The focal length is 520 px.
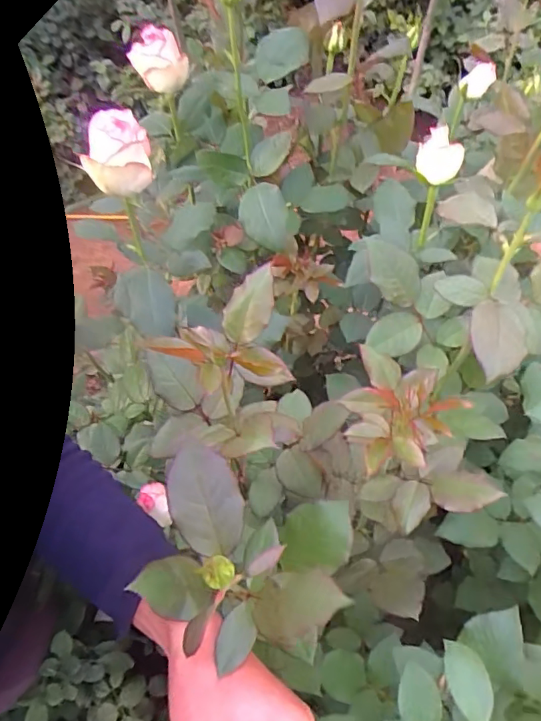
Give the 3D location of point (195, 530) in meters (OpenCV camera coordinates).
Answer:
(-0.041, 0.093, 0.284)

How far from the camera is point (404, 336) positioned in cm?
45.0

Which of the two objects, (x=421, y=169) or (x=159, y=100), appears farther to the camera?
(x=159, y=100)

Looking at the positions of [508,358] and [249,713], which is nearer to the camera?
[249,713]

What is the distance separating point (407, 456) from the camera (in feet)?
1.076

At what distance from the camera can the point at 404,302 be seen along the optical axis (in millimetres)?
451

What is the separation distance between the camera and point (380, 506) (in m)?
0.424

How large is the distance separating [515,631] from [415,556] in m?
0.116

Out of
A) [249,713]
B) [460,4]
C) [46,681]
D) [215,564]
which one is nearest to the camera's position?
[215,564]

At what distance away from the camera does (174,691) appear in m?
0.292

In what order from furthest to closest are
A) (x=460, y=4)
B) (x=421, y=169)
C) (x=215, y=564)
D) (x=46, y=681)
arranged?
(x=460, y=4)
(x=46, y=681)
(x=421, y=169)
(x=215, y=564)

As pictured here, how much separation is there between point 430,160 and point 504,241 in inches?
4.40

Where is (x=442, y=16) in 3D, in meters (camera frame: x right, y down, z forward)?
(0.571, -1.141, 1.726)

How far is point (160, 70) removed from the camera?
557 millimetres

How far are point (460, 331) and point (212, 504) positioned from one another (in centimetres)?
29.5

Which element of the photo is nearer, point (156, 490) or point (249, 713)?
point (249, 713)

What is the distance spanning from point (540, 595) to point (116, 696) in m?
0.656

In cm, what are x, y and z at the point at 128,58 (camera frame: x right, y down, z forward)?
(-15.2, -32.5, 56.0)

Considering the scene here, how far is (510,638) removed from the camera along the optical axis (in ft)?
1.285

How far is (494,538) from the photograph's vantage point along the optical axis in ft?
1.625

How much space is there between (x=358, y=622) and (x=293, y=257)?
0.423 metres

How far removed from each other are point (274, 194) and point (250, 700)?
44.1cm

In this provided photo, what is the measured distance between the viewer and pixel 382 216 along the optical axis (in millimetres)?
581
